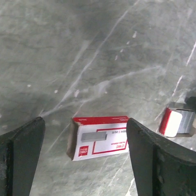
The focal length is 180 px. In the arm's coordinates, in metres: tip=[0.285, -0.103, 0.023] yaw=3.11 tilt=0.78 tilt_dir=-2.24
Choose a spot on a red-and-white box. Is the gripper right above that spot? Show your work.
Red-and-white box: at (100, 137)
Spot straight below the gripper: (74, 112)
Error right in the image: about 0.021 m
Error up in the image: about -0.024 m
Image right, in the arm's axes = (cos(yaw), sin(yaw)) = (cos(3.11), sin(3.11)) = (-1.000, 0.032)
Image up, in the arm's axes = (-sin(yaw), cos(yaw)) = (-0.032, -1.000)
Move = error right * image right + error up * image up = 0.021 * (-1.000, 0.032) + (-0.024) * (-0.032, -1.000) = (-0.020, 0.025) m
New position = tip + move = (0.285, -0.103) + (-0.020, 0.025) = (0.265, -0.078) m
Length of the move = sqrt((-0.020)^2 + 0.025^2) = 0.032 m
Lined up (within 0.02 m)? 0.032 >= 0.02, so no
